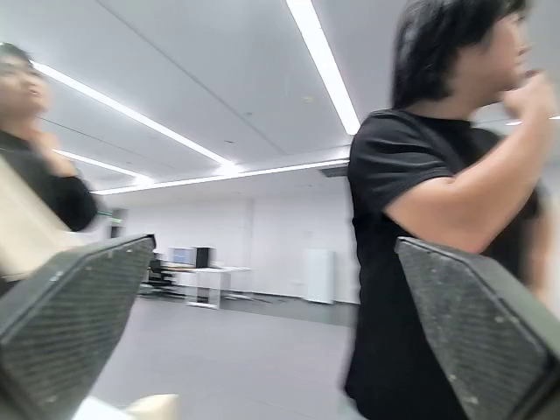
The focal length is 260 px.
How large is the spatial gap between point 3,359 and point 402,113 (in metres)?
0.604

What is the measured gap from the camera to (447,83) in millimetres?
509

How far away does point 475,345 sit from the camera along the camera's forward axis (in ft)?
0.200

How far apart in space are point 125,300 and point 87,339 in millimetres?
16

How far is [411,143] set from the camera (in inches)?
18.36

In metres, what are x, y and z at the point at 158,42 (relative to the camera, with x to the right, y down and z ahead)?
(-0.952, -1.459, 2.116)

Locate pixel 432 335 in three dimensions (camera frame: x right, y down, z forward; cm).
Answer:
(4.4, 3.2, 7.6)

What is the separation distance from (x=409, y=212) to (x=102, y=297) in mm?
442

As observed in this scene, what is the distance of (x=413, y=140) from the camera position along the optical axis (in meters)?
0.470

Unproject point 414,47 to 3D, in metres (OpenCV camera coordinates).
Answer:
(0.261, -0.343, 0.511)

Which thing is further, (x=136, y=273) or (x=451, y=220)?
(x=451, y=220)

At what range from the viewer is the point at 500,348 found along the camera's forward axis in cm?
5.4

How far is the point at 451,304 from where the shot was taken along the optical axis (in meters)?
0.069

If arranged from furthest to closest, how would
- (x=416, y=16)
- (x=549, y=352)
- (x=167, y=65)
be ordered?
(x=167, y=65)
(x=416, y=16)
(x=549, y=352)

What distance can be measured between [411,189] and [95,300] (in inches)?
17.59

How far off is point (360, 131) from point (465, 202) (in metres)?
0.232

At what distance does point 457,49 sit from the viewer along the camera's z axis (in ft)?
1.576

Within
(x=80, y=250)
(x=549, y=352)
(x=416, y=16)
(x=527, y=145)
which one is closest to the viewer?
(x=549, y=352)

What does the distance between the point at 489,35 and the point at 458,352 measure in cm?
63.3

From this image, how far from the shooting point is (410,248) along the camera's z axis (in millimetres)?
87

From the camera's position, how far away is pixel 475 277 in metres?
0.061

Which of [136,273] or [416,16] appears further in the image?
[416,16]

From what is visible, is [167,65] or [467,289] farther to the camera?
[167,65]
